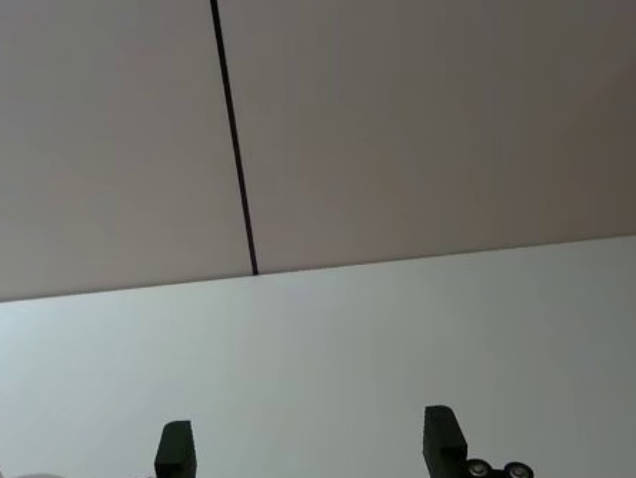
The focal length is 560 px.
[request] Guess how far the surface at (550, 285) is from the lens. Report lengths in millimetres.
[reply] The surface at (550, 285) sits about 487 mm away.
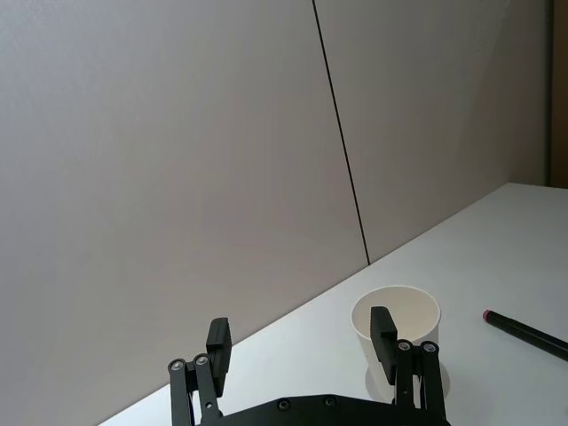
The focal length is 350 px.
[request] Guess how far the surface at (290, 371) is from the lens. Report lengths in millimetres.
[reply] The surface at (290, 371) sits about 483 mm away.
